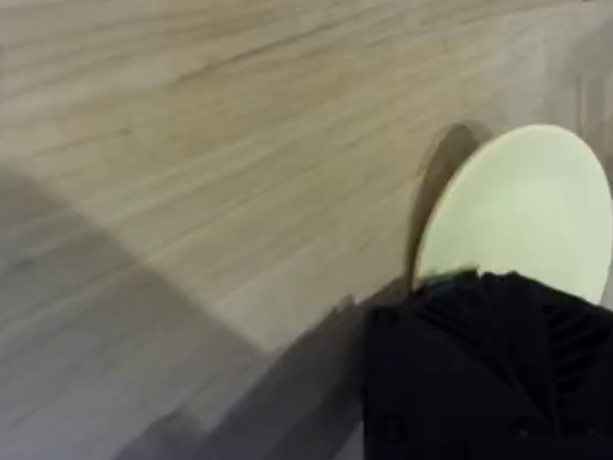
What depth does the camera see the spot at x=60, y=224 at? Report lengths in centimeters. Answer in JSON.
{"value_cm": 9.3}
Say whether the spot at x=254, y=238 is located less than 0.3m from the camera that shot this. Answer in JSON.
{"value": true}
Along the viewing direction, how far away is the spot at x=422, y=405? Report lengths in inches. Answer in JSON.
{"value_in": 4.8}
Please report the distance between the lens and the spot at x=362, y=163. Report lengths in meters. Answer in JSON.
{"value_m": 0.160}
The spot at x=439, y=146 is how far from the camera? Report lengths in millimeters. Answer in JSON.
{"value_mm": 189}
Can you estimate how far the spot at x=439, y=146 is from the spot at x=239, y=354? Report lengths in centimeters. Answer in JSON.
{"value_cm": 10.5}
